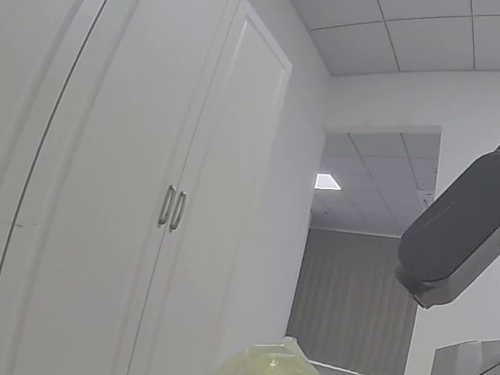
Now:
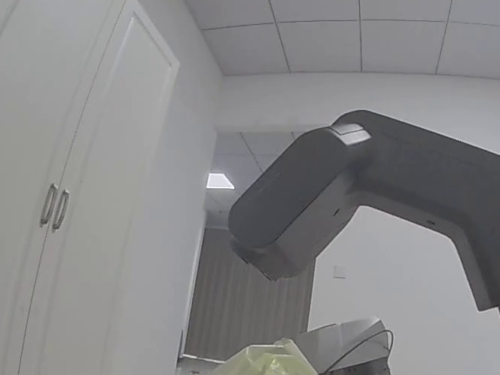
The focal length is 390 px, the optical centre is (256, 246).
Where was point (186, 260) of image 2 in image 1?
[292, 260]
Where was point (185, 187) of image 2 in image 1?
[294, 189]
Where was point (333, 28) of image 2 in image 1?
[444, 25]
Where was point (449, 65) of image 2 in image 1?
out of view
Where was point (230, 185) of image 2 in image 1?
[336, 186]
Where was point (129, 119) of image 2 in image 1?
[245, 121]
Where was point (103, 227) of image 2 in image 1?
[218, 228]
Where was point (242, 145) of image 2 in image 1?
[349, 146]
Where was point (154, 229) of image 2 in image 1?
[262, 229]
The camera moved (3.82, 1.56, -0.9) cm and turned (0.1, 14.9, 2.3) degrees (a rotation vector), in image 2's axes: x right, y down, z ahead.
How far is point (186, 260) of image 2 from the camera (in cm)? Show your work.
Same point in image 1: (292, 260)
Lens distortion: small
Corrected for the turn = (292, 260) rotated by (-0.1, -14.9, -2.3) degrees = (190, 261)
Parallax in x = 190 − 186 = 4 px, too small to triangulate
Depth by eye ≈ 299.0 cm
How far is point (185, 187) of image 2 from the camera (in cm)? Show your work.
Same point in image 1: (294, 189)
Lens distortion: small
Corrected for the turn = (294, 189) rotated by (-0.1, -14.9, -2.3) degrees = (190, 190)
Parallax in x = 190 − 185 = 5 px, too small to triangulate
Depth by eye ≈ 287.6 cm
